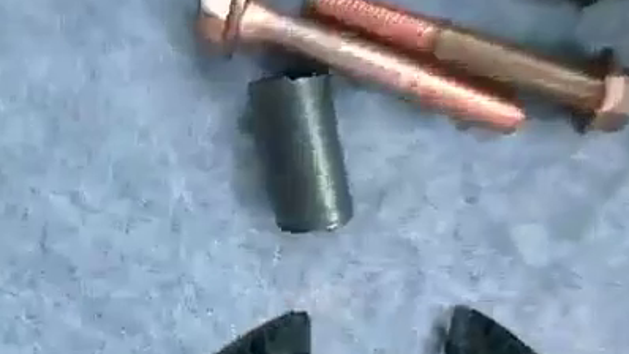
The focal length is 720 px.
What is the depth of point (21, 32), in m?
0.168
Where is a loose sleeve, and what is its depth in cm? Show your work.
Position in the image: (301, 149)
Edge pixels: (285, 72), (313, 232)
Span in the image = sqrt((313 - 285)^2 + (232 - 72)^2) = 162 px
Real span ≈ 3.9 cm
Distance = focal length * real span / span in the image = 720 * 3.9 / 162 = 17.3 cm
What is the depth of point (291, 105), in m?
0.165
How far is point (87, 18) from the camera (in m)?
0.169
